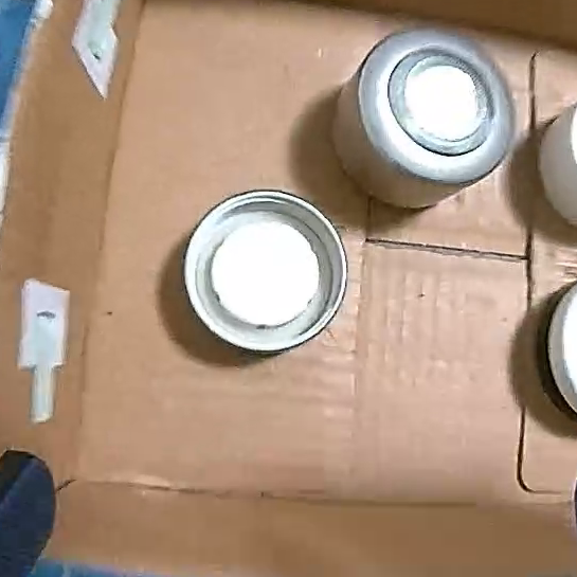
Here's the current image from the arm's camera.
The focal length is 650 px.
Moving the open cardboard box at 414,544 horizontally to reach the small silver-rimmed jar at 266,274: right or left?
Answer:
Left.
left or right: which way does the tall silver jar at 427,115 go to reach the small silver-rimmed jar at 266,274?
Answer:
Left.
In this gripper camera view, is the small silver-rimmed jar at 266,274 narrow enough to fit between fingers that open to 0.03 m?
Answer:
No.
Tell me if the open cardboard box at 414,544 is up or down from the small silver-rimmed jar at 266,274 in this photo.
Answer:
Down.
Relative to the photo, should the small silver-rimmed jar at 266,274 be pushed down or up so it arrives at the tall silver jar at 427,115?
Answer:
Up.
